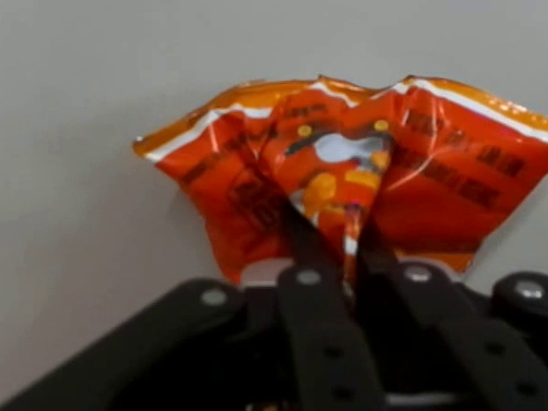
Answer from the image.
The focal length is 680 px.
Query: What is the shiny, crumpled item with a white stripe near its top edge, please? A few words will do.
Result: A printed plastic packet
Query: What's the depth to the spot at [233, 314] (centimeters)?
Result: 11.7
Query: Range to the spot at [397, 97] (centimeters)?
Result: 16.1
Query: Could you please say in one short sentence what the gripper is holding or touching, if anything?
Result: The gripper is pinching a crinkled orange-red packet.
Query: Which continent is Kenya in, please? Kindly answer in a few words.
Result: It is in Africa
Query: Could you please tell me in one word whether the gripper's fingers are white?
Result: Black
